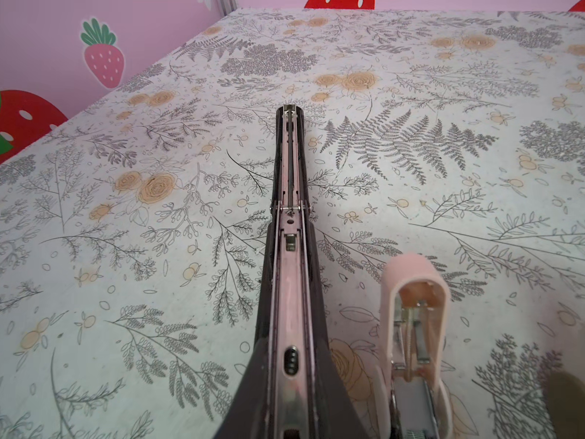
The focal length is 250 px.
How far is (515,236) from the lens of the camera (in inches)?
6.60

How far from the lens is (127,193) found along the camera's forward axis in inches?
9.76

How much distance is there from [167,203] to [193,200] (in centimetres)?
2.6

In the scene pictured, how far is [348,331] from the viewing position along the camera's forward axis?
14.9 centimetres

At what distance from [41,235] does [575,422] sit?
384 millimetres

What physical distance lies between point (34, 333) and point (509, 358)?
302 millimetres

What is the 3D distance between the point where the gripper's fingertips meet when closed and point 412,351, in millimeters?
54

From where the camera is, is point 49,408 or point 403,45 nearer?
point 49,408

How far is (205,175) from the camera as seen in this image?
24.7 centimetres

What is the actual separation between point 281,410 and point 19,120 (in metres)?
0.53

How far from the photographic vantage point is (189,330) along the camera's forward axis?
0.16 metres

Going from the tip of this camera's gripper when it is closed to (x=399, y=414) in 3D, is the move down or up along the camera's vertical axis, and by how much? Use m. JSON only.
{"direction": "down", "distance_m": 0.030}

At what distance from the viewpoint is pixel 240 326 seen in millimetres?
159

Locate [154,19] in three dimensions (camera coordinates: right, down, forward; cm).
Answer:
(-27.3, -36.9, 47.5)

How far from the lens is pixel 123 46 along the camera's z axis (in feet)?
1.46

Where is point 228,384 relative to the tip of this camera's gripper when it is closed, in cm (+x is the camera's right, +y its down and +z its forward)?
(-3.5, 3.9, 4.6)

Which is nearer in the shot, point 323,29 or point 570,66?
point 570,66

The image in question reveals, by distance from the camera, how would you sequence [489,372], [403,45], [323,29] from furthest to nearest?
[323,29] → [403,45] → [489,372]

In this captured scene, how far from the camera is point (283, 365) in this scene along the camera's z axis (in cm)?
7.9

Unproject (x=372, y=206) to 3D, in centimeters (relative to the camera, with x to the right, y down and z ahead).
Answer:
(6.4, -1.0, 19.7)

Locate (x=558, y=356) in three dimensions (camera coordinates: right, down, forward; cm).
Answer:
(13.8, 6.6, 12.9)

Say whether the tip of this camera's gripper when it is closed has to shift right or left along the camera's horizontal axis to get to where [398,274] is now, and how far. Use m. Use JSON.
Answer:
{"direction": "right", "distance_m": 0.042}

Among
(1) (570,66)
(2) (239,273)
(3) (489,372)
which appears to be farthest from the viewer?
(1) (570,66)

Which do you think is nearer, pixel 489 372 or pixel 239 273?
pixel 489 372

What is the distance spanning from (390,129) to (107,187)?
0.984ft

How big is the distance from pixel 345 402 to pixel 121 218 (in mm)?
245

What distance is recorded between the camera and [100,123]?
1.110 ft
